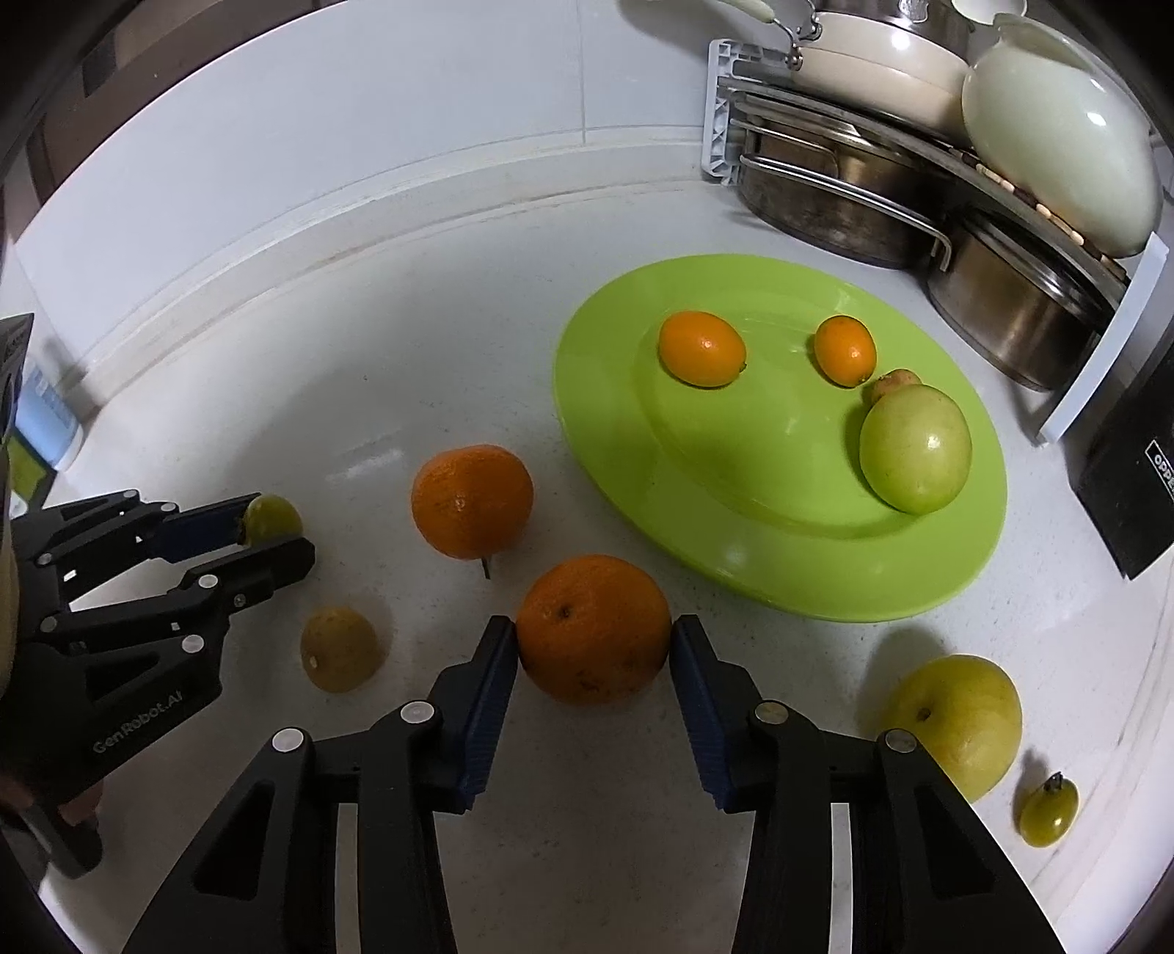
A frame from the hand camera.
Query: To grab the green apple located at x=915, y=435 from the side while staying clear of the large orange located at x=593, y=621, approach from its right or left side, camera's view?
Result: right
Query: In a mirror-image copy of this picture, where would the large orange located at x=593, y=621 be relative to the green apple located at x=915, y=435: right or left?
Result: right
